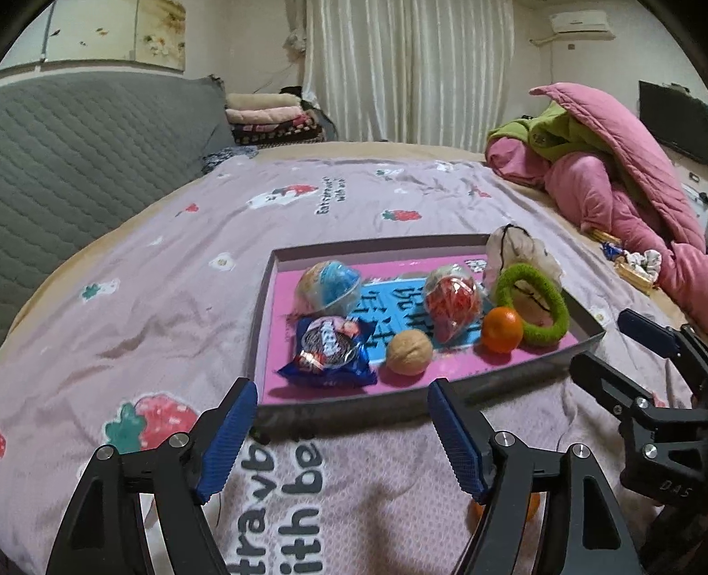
Prompt: Depth estimate for the bed near column 165, row 277, please. A rough figure will do.
Response: Around 320 mm

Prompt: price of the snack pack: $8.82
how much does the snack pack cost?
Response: it costs $8.82

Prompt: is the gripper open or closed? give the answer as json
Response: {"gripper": "open"}

Prompt: Please report the distance between the lens and the spot at column 551, row 138. A rough figure will do.
Response: Around 674 mm

Prompt: If you measured straight from the spot at column 241, row 153 to the spot at column 221, row 227 with a ruler, what would you get? A rough figure will do.
Response: Around 1063 mm

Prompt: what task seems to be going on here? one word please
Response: sorting

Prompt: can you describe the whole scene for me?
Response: it's a bedroom with a bed covered in a pale pinkish sheet with strawberry prints, and a shallow box with a pink and blue bottom holding several small items sits on it. black gripper fingers reach in from the bottom and right edges. behind the bed there are light curtains, a pile of folded fabrics, a heap of pink and green bedding and an air conditioner up on the wall.

Prompt: From the bed near column 165, row 277, how far is the tray near column 349, row 400? A rough figure will do.
Response: Around 312 mm

